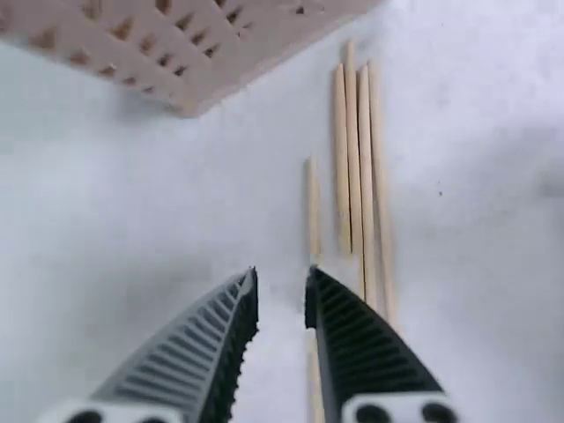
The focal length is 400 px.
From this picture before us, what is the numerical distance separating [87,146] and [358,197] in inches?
6.77

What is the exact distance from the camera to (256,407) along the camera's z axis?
0.775 ft

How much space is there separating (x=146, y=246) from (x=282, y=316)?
0.095 meters

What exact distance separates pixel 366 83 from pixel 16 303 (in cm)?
26.6

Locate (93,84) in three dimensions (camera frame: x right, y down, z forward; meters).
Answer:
(-0.119, -0.081, 0.252)

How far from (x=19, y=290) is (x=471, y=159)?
296mm

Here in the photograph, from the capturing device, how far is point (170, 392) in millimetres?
81

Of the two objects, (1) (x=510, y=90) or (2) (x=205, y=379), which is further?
(1) (x=510, y=90)

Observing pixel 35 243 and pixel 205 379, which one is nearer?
pixel 205 379

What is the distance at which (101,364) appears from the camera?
0.840 feet

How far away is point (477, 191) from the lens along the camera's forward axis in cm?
22.3

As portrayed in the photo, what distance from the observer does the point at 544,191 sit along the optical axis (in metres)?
0.215

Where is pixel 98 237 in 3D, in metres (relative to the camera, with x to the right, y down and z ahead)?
(-0.117, 0.015, 0.253)

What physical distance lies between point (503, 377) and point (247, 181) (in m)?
0.176

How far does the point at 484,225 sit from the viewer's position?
8.68 inches

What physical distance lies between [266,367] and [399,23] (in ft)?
0.704

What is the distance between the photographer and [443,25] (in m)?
0.226

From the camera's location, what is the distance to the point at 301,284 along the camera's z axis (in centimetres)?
23.0

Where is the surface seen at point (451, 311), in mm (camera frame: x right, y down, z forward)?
(92, 53, 217)

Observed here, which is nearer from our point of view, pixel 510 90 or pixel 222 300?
pixel 222 300

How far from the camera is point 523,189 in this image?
218 mm
